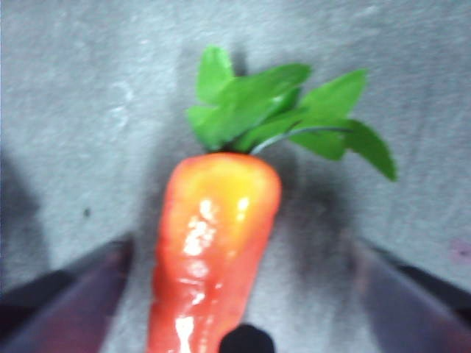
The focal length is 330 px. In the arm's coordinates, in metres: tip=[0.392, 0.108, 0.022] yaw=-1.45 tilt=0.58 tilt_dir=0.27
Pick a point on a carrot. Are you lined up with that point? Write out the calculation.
Carrot: at (213, 251)
Where the gripper would land: (241, 239)
Gap right in the picture ~ -0.007 m
Gap up in the picture ~ -0.004 m
Picture right, in the arm's axes = (cos(yaw), sin(yaw)) = (cos(-1.45), sin(-1.45)) = (0.121, -0.993)
Picture up, in the arm's axes = (-sin(yaw), cos(yaw)) = (0.993, 0.121)
Move = gap right * picture right + gap up * picture up = -0.007 * (0.121, -0.993) + (-0.004) * (0.993, 0.121) = (-0.005, 0.006) m
Goal = tip + move = (0.392, 0.108) + (-0.005, 0.006) = (0.387, 0.114) m
Distance to move = sqrt((-0.005)**2 + 0.006**2) = 0.008 m
Lined up (within 0.02 m)? 0.008 < 0.02, so yes
